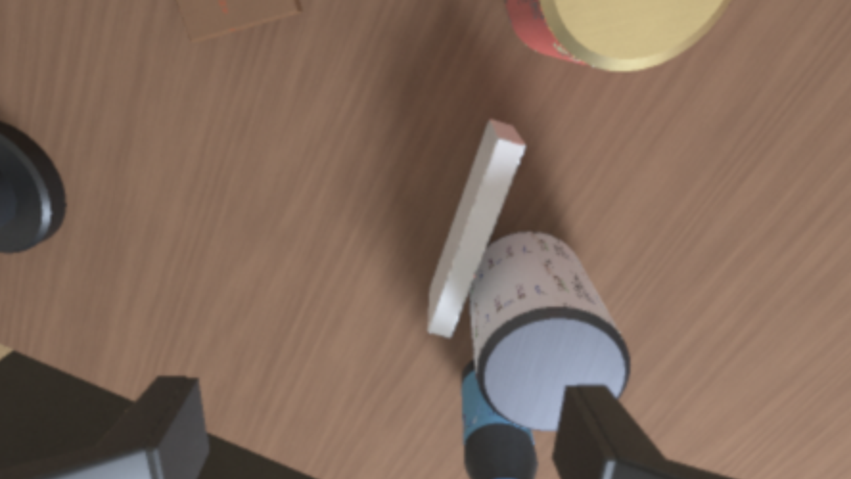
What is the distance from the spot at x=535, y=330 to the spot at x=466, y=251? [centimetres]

Approx. 6.2 cm.

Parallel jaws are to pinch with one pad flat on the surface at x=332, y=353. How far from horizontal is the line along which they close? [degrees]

Approx. 90°.

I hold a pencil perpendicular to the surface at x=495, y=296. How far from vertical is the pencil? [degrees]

Approx. 90°.

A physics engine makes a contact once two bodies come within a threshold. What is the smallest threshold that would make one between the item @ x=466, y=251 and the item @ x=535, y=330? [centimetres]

Approx. 0.7 cm.

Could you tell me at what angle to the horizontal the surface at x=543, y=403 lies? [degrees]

Approx. 0°.

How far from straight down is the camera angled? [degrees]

Approx. 21°.

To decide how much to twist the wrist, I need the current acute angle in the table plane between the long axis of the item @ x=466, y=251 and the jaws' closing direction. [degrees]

Approx. 76°.

